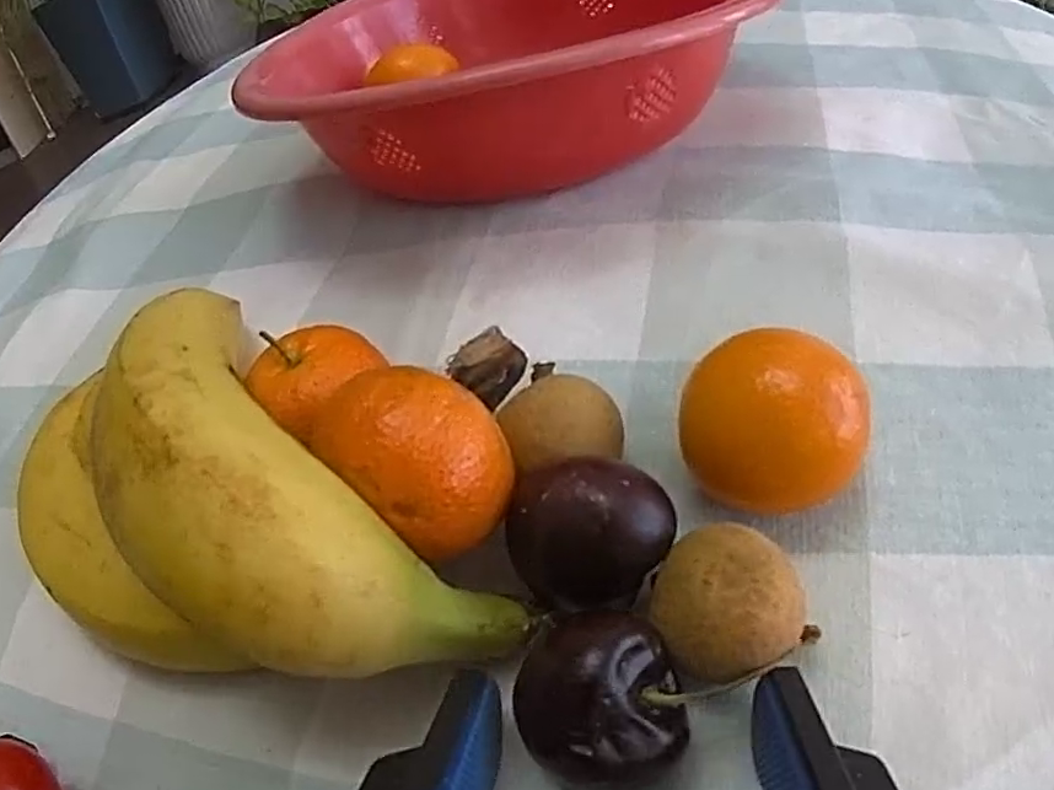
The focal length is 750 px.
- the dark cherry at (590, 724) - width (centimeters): 2.6
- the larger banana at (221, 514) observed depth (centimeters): 9.5
